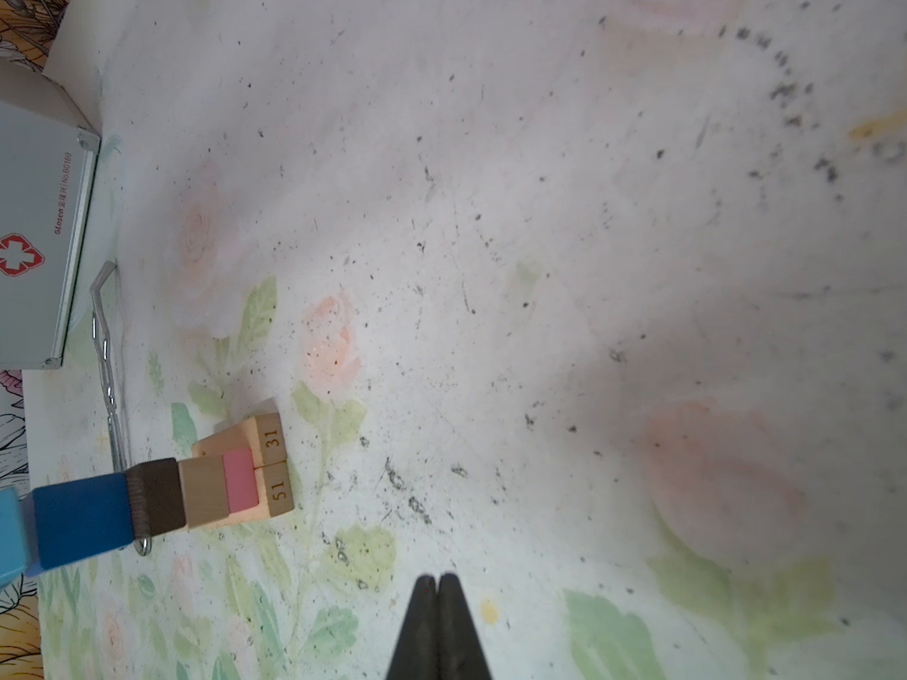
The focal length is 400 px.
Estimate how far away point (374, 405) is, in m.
0.179
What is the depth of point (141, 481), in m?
0.170
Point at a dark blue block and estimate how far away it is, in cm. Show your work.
Pixel: (81, 510)
Endpoints: (75, 481), (89, 556)
Span in the image = √((89 - 75)² + (556 - 481)²) = 76 px
Actual span ≈ 2.9 cm
Distance from the camera = focal length × actual span / span in the image = 400 × 2.9 / 76 = 15.3 cm
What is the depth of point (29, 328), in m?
0.412
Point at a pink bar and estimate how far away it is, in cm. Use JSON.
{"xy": [235, 460], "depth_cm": 20.2}
